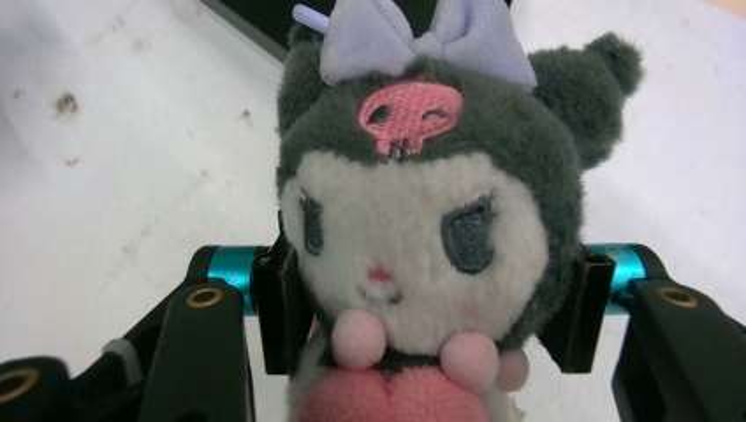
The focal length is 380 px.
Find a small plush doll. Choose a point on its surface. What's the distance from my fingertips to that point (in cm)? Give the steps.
Where the fingertips would meet: at (402, 232), depth ≈ 11.2 cm
Small plush doll: at (446, 130), depth ≈ 5.2 cm
Ahead = object depth - fingertip depth = 5.2 - 11.2 = -6.0 cm
Right of the fingertips ≈ 0.1 cm
Down from the fingertips ≈ -1.7 cm
Distance = sqrt(ahead^2 + right^2 + down^2) = sqrt((-6.0)^2 + 0.1^2 + (-1.7)^2) = 6.2 cm
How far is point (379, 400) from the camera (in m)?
0.048
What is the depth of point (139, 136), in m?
0.277
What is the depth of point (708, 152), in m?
0.207
